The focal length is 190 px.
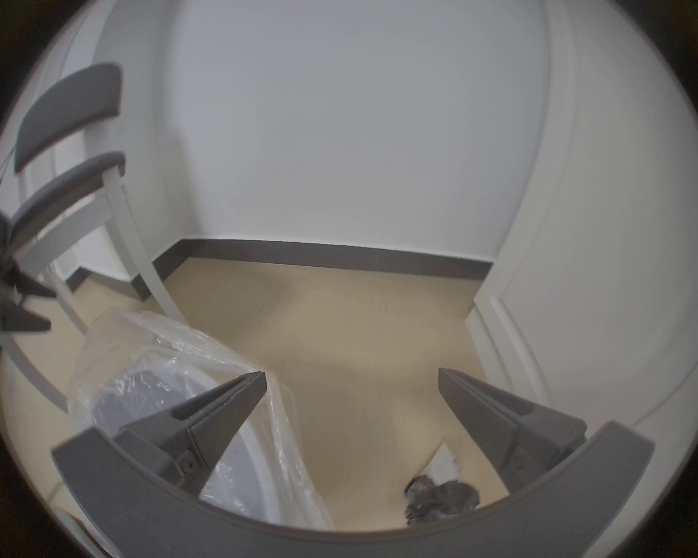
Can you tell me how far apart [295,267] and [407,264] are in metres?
0.39

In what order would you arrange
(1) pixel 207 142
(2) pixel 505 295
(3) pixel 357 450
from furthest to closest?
(1) pixel 207 142, (2) pixel 505 295, (3) pixel 357 450

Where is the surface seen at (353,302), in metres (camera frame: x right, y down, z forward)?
(0.012, 0.064, 0.538)

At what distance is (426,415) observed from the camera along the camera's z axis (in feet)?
0.99

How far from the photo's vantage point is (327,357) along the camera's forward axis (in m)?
0.40

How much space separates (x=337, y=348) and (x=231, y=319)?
30.1 cm

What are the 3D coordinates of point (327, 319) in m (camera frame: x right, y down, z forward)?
(-0.056, 0.103, 0.483)

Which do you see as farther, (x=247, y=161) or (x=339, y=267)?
(x=339, y=267)

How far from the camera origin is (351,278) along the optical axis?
2.041 ft

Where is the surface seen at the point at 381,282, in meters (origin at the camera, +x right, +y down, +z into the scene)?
(0.105, 0.009, 0.610)

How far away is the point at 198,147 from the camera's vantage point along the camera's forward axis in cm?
41.1

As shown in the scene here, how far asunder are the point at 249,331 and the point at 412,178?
0.59 metres

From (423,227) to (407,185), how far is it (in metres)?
0.14

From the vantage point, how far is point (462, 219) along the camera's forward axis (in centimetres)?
50.9

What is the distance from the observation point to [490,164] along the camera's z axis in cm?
39.5

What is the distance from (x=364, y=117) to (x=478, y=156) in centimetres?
31.8

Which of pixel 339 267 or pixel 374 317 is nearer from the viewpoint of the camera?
pixel 374 317

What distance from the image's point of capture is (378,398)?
0.33 m

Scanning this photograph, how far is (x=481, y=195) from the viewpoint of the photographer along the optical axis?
45.4cm

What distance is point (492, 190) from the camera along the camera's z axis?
1.435 ft

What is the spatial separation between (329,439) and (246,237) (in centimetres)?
64.2

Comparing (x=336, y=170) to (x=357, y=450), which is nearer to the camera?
(x=357, y=450)

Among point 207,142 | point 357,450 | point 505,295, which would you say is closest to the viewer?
point 357,450
